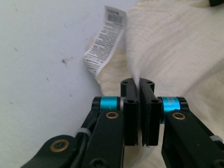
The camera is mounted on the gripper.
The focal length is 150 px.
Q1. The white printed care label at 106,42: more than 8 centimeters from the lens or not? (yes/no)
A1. yes

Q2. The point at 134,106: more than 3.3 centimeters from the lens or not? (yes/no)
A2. yes

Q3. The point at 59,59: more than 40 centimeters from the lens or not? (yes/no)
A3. no

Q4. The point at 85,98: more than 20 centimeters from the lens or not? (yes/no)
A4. no

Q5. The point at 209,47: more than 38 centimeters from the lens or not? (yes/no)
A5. no

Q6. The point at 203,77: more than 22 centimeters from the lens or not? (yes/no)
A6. no

